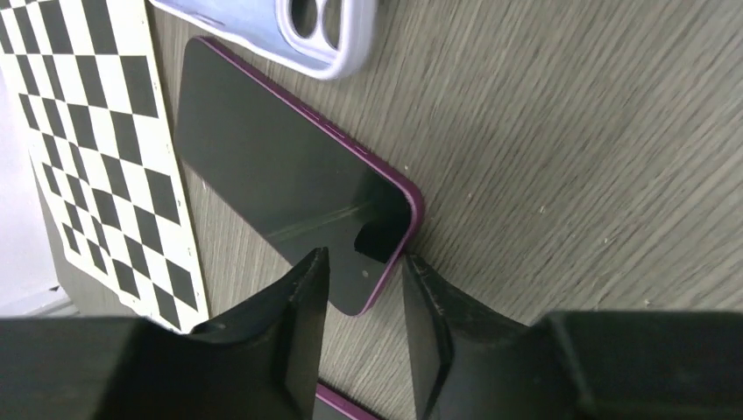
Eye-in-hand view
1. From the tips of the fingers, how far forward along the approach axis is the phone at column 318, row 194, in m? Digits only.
0.027
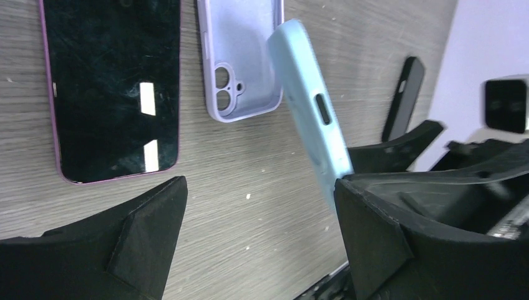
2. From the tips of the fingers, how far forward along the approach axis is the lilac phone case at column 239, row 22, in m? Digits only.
0.126
